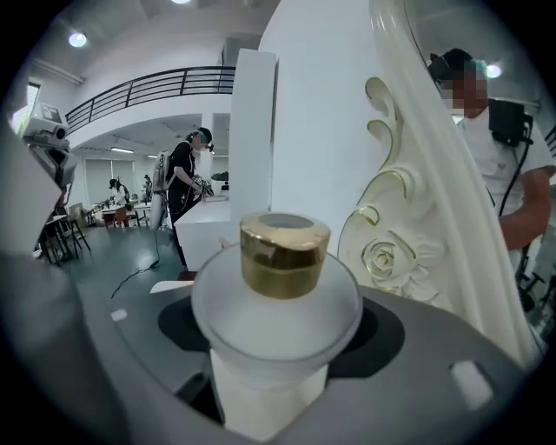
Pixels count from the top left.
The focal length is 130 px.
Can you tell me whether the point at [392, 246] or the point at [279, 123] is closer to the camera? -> point at [392, 246]
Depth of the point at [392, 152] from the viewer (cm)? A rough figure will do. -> 11
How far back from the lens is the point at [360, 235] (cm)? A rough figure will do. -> 16
